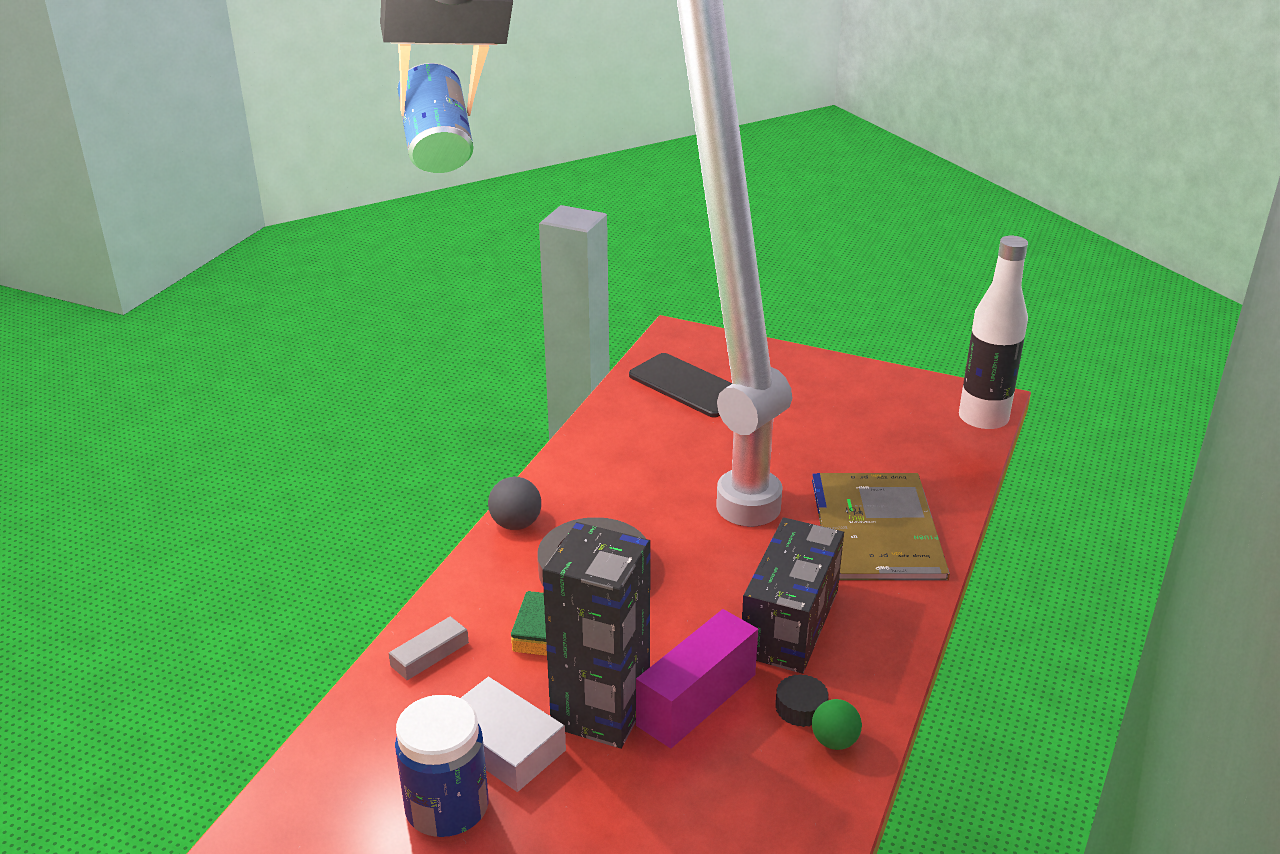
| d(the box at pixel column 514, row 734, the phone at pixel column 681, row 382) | 0.63 m |
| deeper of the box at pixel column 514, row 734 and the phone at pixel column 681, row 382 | the phone |
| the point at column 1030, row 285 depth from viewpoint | 3.73 m |
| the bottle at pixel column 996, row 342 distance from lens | 1.48 m |
